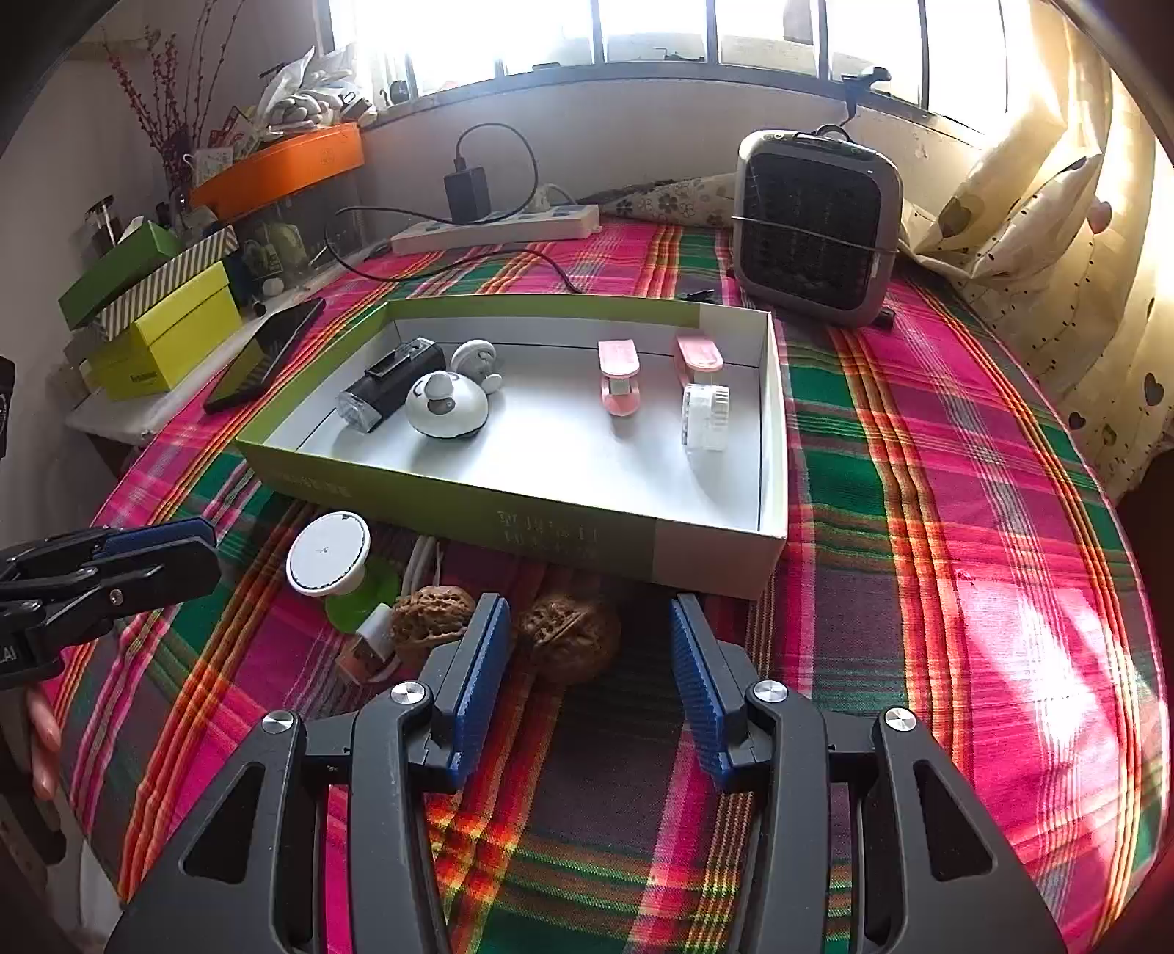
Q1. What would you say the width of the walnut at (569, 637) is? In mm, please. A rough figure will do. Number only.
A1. 27

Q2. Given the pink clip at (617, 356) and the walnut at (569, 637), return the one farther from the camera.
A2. pink clip

